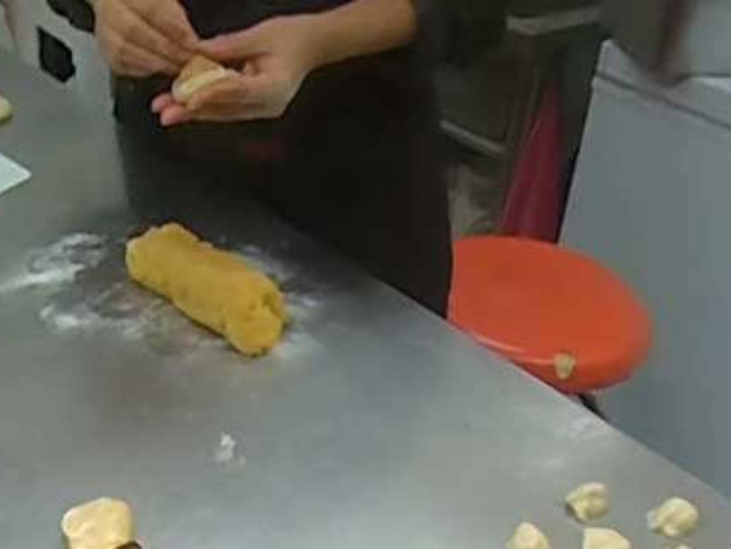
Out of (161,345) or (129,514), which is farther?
(161,345)

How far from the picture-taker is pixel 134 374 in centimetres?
74.4

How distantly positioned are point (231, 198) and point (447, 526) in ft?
1.763

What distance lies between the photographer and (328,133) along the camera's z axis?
1057mm

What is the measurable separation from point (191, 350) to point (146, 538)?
20.3 centimetres

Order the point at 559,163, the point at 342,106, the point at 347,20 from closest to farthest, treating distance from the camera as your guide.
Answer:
the point at 347,20
the point at 342,106
the point at 559,163

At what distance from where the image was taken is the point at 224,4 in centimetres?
96.7

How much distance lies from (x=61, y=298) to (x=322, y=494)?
0.984 ft

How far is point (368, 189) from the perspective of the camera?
110.2 cm

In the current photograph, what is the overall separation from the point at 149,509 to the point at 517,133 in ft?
5.529

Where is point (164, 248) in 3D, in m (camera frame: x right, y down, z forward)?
(-0.165, -0.021, 0.831)

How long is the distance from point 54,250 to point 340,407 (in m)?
0.313

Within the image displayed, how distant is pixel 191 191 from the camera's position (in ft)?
3.692

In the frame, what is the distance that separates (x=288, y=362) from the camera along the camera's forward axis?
0.791 m

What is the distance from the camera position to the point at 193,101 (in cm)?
76.4

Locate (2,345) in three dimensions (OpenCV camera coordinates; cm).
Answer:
(-27.1, 5.3, 75.2)

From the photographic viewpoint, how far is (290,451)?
69.9 centimetres

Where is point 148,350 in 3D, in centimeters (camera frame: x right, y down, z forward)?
(-16.6, 5.8, 77.2)

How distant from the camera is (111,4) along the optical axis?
30.43 inches

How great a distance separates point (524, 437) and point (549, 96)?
1422mm

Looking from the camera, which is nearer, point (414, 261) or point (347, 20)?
point (347, 20)

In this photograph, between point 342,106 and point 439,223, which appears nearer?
point 342,106

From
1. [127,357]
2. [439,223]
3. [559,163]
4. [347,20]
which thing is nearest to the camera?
[127,357]
